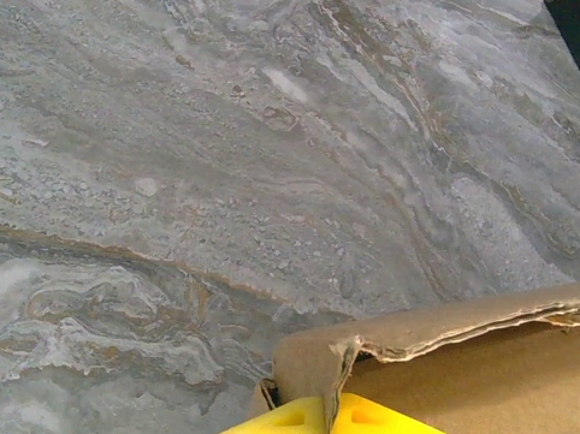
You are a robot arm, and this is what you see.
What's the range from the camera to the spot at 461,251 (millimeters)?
317 millimeters.

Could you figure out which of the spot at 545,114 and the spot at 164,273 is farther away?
the spot at 545,114

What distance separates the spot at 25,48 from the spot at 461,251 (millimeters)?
It comes to 282 millimeters.

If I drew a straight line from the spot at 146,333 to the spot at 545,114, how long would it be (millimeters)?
Approximately 376 millimeters.

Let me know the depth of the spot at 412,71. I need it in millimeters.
Approximately 359 millimeters.

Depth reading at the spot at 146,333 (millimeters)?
Its depth is about 224 millimeters.

